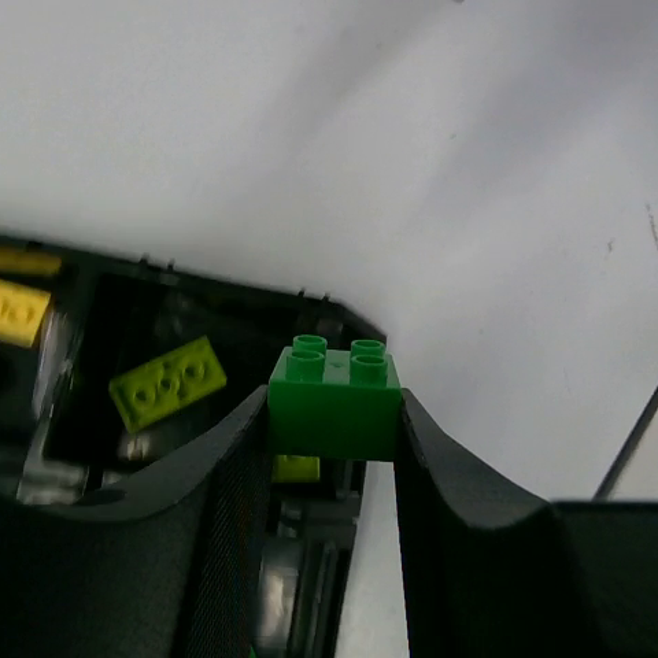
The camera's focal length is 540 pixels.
[request] If they were matching objects, which would take up fewer pixels in this wrist-camera shot, the green lego at (332, 398) or the yellow lego at (6, 311)?
A. the green lego
B. the yellow lego
[reply] B.
[request] After rotating the image 180 degrees, is the yellow lego at (6, 311) on the left or right of the green lego at (332, 398)?
A. right
B. left
[reply] A.
[request] Is the x-value of the yellow lego at (6, 311) larger than that of the green lego at (332, 398) in the image?
A. no
B. yes
[reply] A.
[request] If the camera moved only as far as the yellow lego at (6, 311) is away, would it still fall short of the green lego at (332, 398)?
A. yes
B. no
[reply] B.
